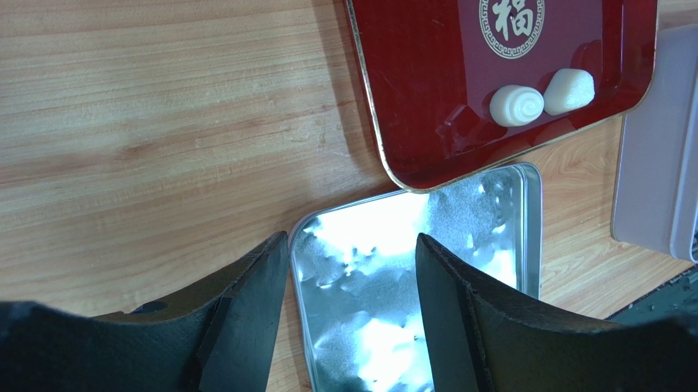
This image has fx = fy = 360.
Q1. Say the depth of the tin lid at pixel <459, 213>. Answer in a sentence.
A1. Looking through the camera, the tin lid at pixel <459, 213> is about 0.238m away.

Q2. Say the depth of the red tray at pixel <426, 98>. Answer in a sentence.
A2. Looking through the camera, the red tray at pixel <426, 98> is about 0.208m away.

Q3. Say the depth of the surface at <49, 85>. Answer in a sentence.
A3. Looking through the camera, the surface at <49, 85> is about 0.139m away.

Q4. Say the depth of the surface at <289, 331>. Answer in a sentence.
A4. Looking through the camera, the surface at <289, 331> is about 0.206m away.

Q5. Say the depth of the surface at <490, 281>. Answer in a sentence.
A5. Looking through the camera, the surface at <490, 281> is about 0.094m away.

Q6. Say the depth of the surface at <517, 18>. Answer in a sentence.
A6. Looking through the camera, the surface at <517, 18> is about 0.223m away.

